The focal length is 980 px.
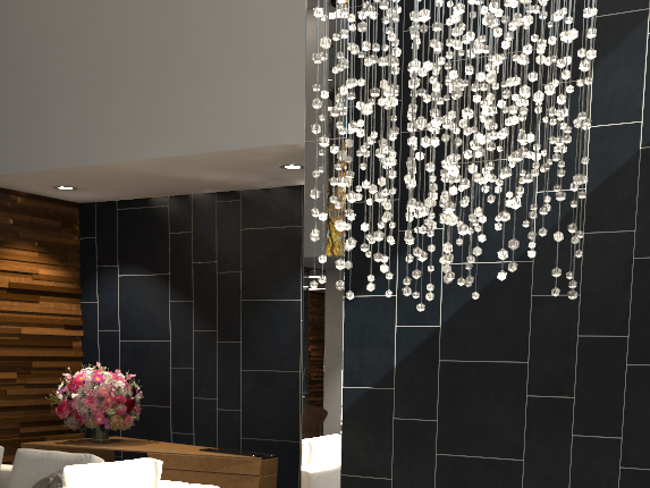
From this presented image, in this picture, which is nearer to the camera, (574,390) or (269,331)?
(574,390)

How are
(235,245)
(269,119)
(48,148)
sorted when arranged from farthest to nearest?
1. (235,245)
2. (48,148)
3. (269,119)

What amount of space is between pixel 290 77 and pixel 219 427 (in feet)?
10.0

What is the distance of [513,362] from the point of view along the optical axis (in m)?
5.61

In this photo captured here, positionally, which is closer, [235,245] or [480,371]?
[480,371]

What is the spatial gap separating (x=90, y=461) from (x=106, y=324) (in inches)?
118

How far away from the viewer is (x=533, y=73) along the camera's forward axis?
483 cm

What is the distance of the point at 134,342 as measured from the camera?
28.7 feet

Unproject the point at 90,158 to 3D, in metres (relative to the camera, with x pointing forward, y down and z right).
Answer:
(7.40, -0.57, -1.66)

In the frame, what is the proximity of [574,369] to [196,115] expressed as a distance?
10.1 feet

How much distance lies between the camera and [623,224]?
17.7 feet

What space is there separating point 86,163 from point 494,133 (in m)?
3.95

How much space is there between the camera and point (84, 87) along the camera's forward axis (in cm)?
748

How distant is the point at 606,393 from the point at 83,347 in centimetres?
530

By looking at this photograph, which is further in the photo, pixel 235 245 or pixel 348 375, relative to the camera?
pixel 235 245

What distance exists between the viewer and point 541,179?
5659 millimetres

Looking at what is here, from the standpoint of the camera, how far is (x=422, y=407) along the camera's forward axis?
19.2 feet

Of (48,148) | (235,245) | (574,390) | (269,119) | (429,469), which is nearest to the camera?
(574,390)

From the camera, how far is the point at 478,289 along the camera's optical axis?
5.77 m

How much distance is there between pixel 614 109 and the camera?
5.50 meters

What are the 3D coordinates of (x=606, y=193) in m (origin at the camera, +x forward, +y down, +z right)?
(5.46, -0.26, 1.50)

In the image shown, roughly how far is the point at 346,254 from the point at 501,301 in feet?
3.50

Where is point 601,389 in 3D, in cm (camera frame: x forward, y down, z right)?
(533, 77, 152)
